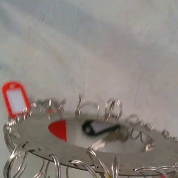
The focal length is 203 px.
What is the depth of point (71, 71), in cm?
25.6
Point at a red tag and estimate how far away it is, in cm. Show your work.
Location: (13, 100)
Edges: (5, 101), (26, 94)
Apparent span = sqrt((26 - 5)^2 + (101 - 94)^2) = 22 px
Real span ≈ 2.2 cm
Depth = focal length * real span / apparent span = 203 * 2.2 / 22 = 20.3 cm
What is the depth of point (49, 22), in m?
0.284
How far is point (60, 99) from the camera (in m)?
0.233
